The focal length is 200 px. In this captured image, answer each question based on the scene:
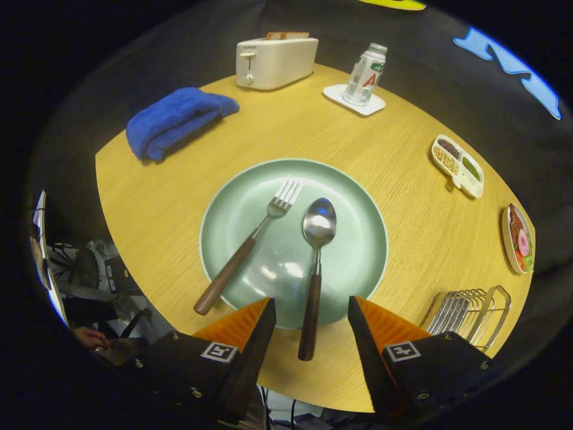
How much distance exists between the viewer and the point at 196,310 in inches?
5.19

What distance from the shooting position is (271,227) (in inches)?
8.72

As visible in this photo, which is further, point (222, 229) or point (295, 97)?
point (295, 97)

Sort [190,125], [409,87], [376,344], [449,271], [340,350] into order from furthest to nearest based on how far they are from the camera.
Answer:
1. [409,87]
2. [190,125]
3. [449,271]
4. [340,350]
5. [376,344]

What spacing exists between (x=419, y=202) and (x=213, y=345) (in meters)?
0.316

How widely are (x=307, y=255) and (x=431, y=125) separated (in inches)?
21.04

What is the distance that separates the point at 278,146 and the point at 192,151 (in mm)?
148

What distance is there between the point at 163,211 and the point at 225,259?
5.13 inches

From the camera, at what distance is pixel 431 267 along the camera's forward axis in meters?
0.201

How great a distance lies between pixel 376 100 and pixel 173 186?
507 millimetres

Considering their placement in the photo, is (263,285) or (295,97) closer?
(263,285)

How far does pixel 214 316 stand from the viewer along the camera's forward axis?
0.587 feet

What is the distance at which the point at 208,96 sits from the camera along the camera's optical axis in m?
0.273

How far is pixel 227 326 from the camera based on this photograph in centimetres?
10.0

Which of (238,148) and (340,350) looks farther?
(238,148)

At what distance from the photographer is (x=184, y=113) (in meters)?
0.238

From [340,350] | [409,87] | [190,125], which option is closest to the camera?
[340,350]

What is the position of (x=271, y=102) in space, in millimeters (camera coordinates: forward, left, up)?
(368, 43, 285)

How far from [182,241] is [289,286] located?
0.144 metres

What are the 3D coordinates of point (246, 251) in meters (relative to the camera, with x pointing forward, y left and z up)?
(0.181, 0.039, -0.039)

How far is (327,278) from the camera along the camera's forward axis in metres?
0.194

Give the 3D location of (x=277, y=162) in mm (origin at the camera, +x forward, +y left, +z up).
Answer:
(235, 13, 75)

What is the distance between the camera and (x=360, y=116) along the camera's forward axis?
0.355 m
